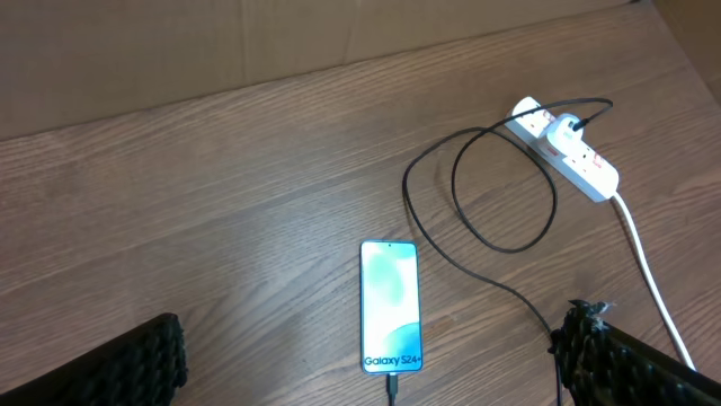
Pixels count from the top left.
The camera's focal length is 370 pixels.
Say the depth of the spot at x=453, y=137. In cm, please. A rough figure will do. Number only. -> 56
how far away is the spot at x=135, y=158 from the camera in this shot
In cm, please. A rough figure will do. Number only. -> 44
how far is it the spot at x=558, y=109 to the spot at x=135, y=158
In cm, please. A rough figure will do. Number only. -> 65
What distance separates the spot at x=107, y=109 from the camera? In cm, please. A rough figure will do. Number only. -> 43
What's the camera's distance to the spot at x=41, y=73? In cm, please. A rough figure will do. Number only. -> 35
From the camera, how far is the spot at x=132, y=90? In cm, please. A rough figure will do. Number only. -> 42
Of the spot at x=558, y=109 and the spot at x=402, y=158, which has the smaller depth? -> spot at x=402, y=158
